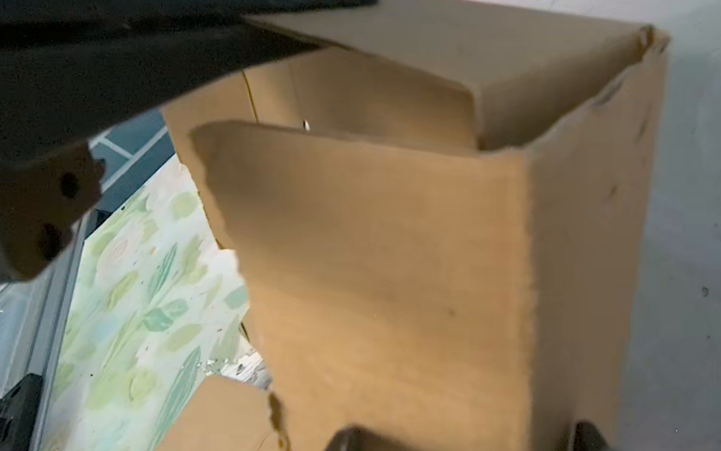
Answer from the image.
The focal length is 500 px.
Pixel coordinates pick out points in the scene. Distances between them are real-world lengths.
**Question:** how far the spot at (334, 361) from the spot at (386, 411)
Reply in plain English.
**Answer:** Measured point to point, the spot at (334, 361) and the spot at (386, 411) are 1.2 cm apart.

**Question:** What's the straight distance from the spot at (146, 283) over to the spot at (321, 20)? Reply in plain English.
**Answer:** Measured point to point, the spot at (146, 283) and the spot at (321, 20) are 40.5 cm apart.

**Question:** Which one is less deep in the scene, the spot at (321, 20) or the spot at (477, 334)? Reply in plain English.
**Answer:** Of the two, the spot at (321, 20) and the spot at (477, 334), the one nearest the camera is the spot at (477, 334).

